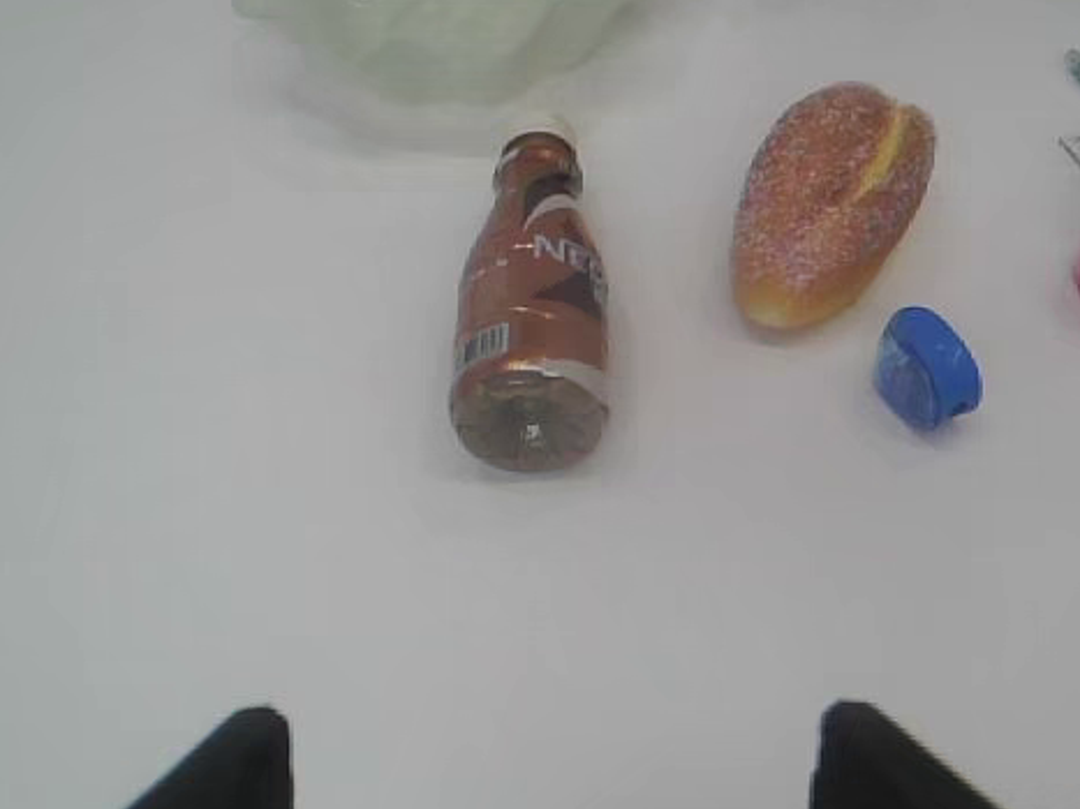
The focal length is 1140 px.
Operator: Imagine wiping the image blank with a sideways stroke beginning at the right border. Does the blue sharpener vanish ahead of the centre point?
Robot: Yes
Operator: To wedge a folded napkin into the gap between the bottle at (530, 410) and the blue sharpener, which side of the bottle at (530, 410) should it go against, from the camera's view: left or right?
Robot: Right
